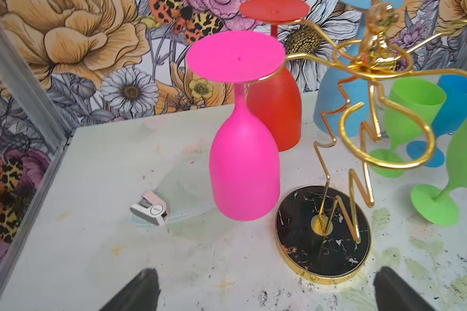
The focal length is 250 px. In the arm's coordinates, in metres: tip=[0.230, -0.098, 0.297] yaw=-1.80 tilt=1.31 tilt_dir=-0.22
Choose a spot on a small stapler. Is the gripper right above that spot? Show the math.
Small stapler: at (149, 209)
Where the gripper would land: below the image
Error right in the image ≈ -0.195 m
Error up in the image ≈ 0.208 m
Image right, in the arm's axes = (cos(yaw), sin(yaw)) = (cos(-1.80), sin(-1.80)) = (-0.227, -0.974)
Image up, in the arm's axes = (-sin(yaw), cos(yaw)) = (0.974, -0.227)
Move = error right × image right + error up × image up = -0.195 × (-0.227, -0.974) + 0.208 × (0.974, -0.227) = (0.247, 0.143) m
Target = tip + move = (0.230, -0.098) + (0.247, 0.143) = (0.477, 0.045) m
Distance to move = √(0.247² + 0.143²) = 0.285 m
Lined up (within 0.02 m)? 0.285 ≥ 0.02, so no
